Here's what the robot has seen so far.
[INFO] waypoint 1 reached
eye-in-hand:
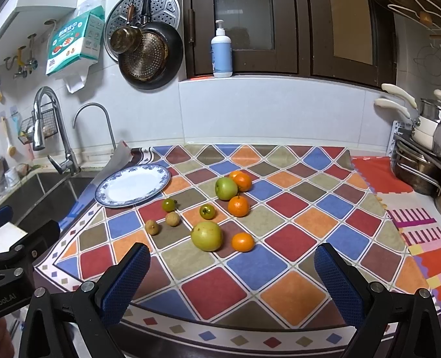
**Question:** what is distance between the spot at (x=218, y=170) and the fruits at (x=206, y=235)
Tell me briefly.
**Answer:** 0.290 metres

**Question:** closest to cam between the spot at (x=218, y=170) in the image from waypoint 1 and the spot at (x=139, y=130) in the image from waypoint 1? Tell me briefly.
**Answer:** The spot at (x=218, y=170) in the image from waypoint 1, it seems.

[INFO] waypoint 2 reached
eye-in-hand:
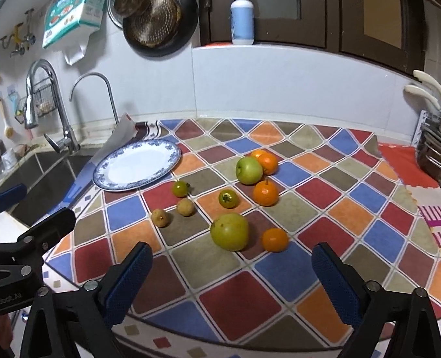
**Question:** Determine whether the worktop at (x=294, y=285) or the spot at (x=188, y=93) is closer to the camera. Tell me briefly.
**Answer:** The worktop at (x=294, y=285) is the nearer one.

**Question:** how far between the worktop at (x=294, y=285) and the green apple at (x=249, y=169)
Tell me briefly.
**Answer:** approx 0.202 metres

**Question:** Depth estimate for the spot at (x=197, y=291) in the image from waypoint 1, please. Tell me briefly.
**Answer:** Somewhere near 0.244 metres.

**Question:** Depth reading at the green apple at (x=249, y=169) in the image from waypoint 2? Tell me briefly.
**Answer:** Maybe 0.339 metres.

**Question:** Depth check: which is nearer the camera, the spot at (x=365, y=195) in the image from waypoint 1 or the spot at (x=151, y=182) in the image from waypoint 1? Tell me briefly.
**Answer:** It looks like the spot at (x=365, y=195) in the image from waypoint 1 is nearer.

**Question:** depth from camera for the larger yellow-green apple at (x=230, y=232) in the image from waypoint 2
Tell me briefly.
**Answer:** About 0.230 metres.

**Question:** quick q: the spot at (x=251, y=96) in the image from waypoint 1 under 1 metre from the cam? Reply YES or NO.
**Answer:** YES

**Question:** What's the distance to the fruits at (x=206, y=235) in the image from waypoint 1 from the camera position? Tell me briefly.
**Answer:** It's 0.290 metres away.

